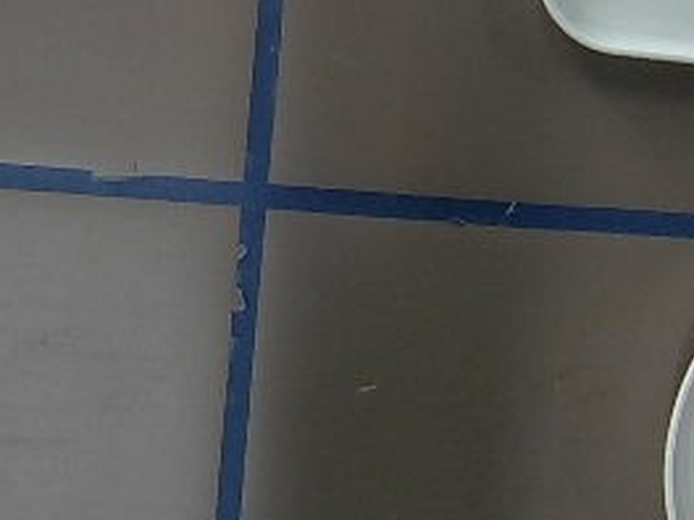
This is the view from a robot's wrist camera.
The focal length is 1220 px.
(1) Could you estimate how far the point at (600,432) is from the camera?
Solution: 0.497 metres
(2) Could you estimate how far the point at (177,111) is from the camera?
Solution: 0.467 metres
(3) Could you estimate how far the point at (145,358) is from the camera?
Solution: 0.478 metres
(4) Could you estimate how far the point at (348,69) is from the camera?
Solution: 0.470 metres
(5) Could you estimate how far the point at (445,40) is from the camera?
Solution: 0.472 metres
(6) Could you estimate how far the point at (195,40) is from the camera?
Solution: 0.464 metres
